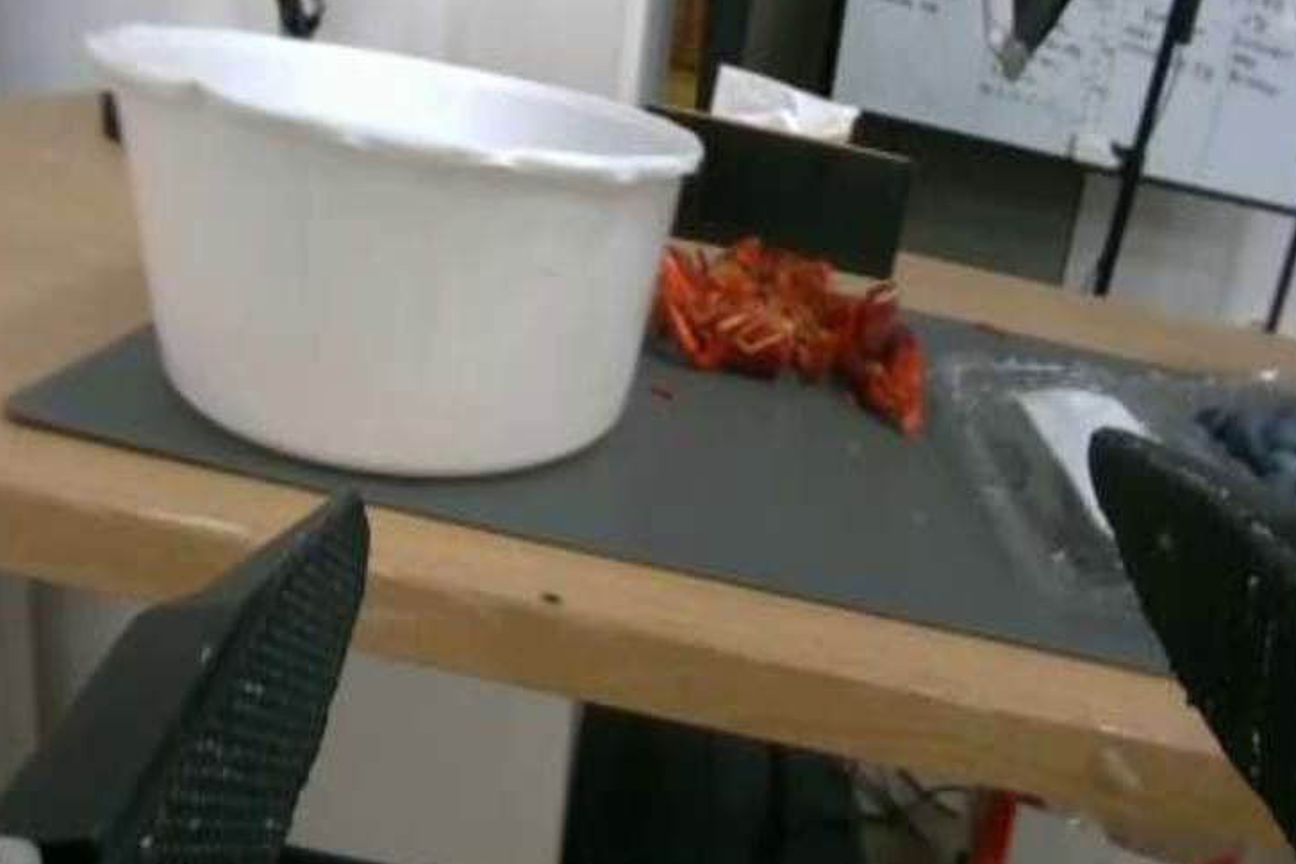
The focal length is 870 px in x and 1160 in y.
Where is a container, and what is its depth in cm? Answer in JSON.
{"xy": [398, 250], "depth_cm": 26.0}
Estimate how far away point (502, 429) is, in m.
0.299
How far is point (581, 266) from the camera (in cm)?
29.0
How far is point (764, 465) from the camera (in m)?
0.364
